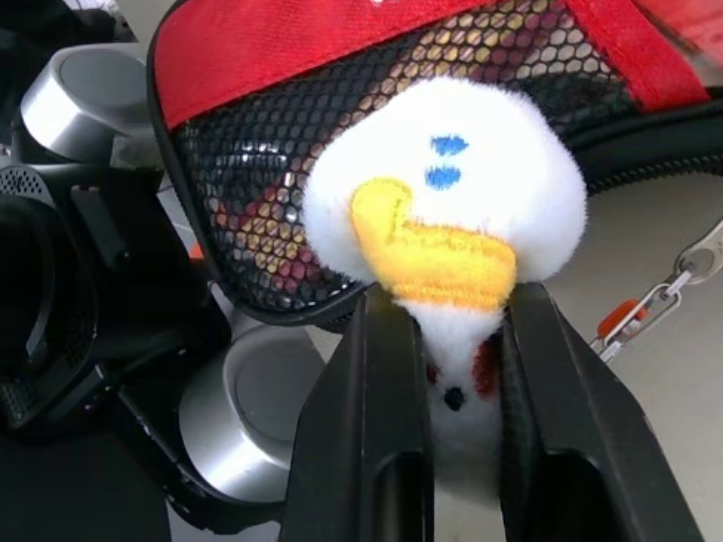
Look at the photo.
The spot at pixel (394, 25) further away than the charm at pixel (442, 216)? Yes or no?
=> Yes
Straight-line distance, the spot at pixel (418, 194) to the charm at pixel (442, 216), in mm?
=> 4 mm
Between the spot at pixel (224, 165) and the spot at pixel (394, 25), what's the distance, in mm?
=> 63 mm
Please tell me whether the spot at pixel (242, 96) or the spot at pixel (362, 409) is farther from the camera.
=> The spot at pixel (242, 96)
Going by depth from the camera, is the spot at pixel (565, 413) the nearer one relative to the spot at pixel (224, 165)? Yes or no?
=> Yes
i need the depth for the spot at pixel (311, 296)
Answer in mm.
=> 150 mm
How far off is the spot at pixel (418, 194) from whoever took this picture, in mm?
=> 76 mm
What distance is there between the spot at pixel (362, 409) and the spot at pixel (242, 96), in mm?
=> 130 mm
